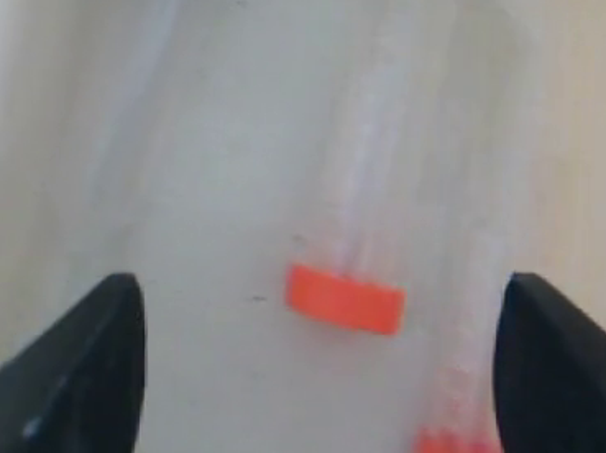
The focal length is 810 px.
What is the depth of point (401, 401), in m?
0.250
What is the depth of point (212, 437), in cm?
24.5
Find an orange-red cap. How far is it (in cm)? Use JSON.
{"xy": [329, 297], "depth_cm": 24.8}
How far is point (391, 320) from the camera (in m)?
0.250
